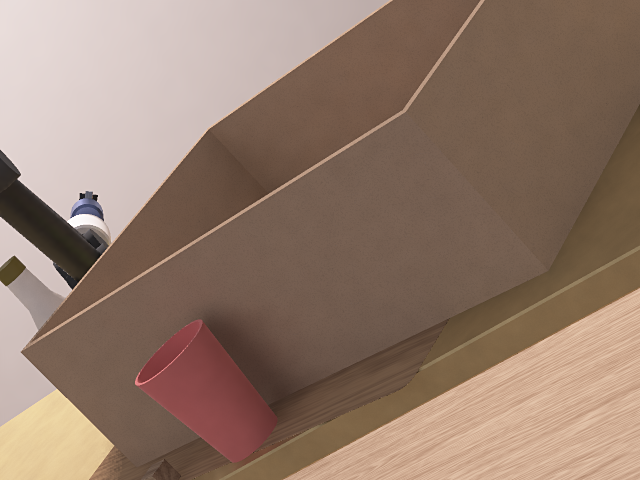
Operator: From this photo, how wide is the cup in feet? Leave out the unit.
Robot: 0.2
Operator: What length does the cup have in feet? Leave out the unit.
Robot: 0.4
